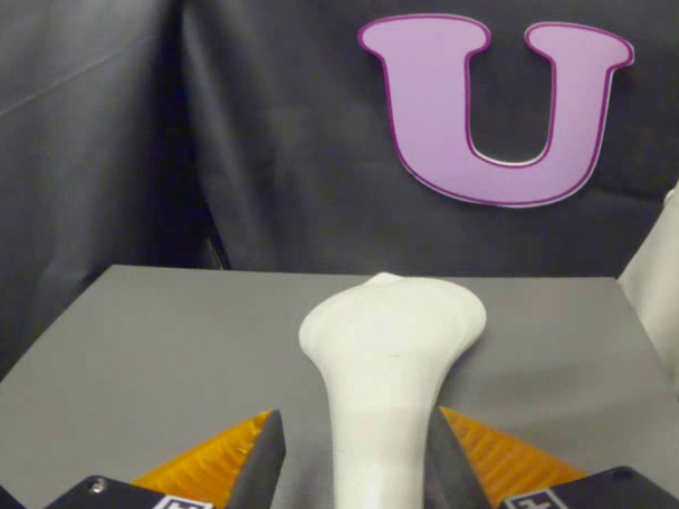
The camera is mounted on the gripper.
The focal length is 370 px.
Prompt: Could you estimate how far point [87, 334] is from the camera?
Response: The distance from the camera to point [87, 334] is 26.6 cm.

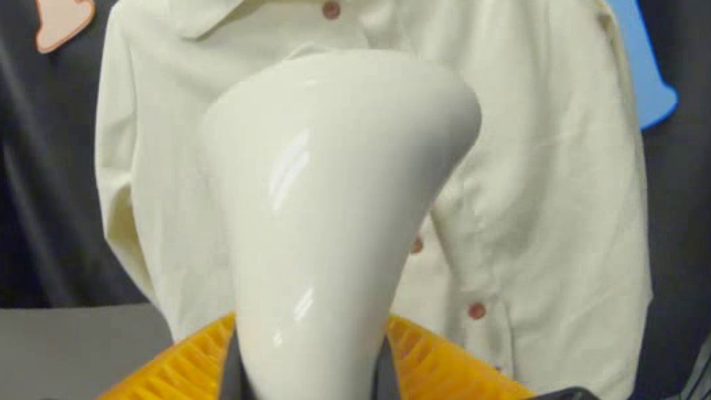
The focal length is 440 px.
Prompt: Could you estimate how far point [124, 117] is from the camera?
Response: The distance from the camera to point [124, 117] is 30.9 cm.

